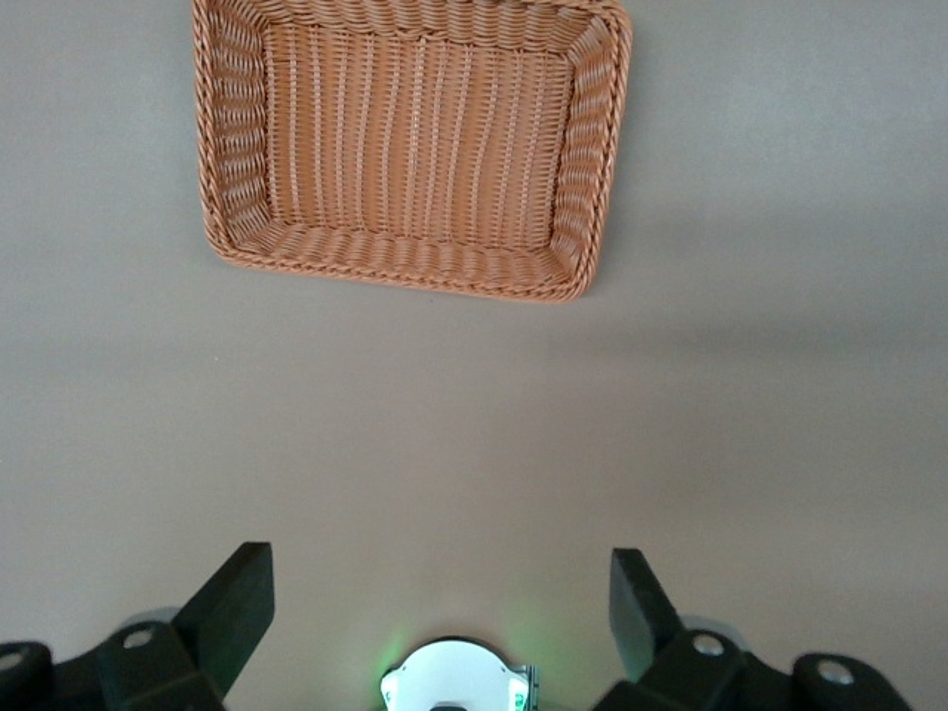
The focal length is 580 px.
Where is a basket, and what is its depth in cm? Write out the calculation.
Pixel: (422, 144)
Endpoints: (200, 150), (615, 150)
Span in pixels = 615 - 200 = 415 px
Physical span ~ 34.7 cm
Distance from the camera = focal length * physical span / span in pixels = 580 * 34.7 / 415 = 48.5 cm
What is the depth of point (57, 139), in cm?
53.4
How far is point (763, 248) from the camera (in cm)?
55.0
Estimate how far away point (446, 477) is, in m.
0.639
